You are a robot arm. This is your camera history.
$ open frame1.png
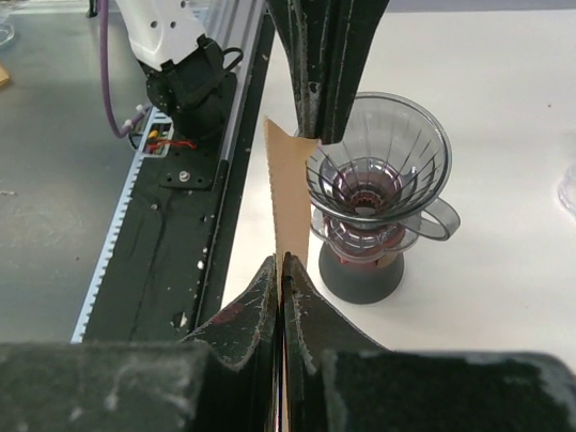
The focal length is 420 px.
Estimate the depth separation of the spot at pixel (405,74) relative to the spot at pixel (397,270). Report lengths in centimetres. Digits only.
14.5
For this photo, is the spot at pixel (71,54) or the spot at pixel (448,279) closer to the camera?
spot at pixel (448,279)
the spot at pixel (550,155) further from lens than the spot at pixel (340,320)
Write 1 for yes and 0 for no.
1
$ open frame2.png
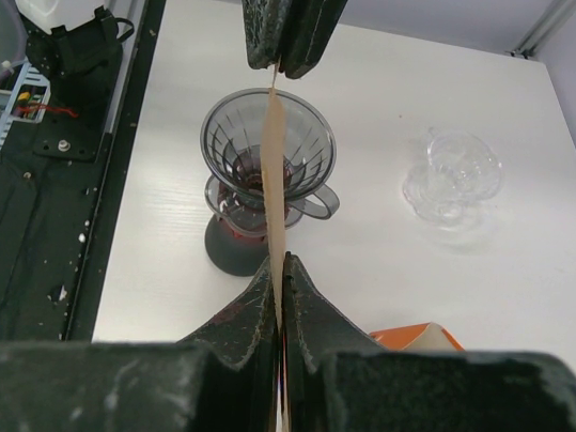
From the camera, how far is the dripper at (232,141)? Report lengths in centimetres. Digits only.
35.2
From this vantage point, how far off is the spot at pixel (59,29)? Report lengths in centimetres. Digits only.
40.4
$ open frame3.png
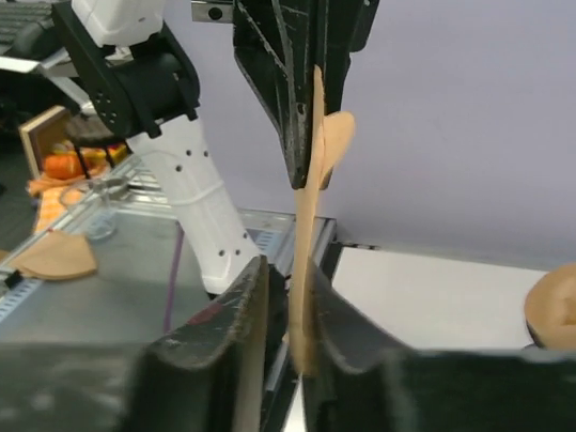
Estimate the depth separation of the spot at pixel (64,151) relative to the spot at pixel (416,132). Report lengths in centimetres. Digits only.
147.8
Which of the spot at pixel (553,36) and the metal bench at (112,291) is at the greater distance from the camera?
metal bench at (112,291)
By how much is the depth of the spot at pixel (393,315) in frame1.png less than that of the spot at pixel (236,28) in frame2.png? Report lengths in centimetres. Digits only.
23.2
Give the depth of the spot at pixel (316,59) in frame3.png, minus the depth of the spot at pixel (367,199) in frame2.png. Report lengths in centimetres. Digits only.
-44.0
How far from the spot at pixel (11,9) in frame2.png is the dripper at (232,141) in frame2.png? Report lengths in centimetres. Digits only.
48.2
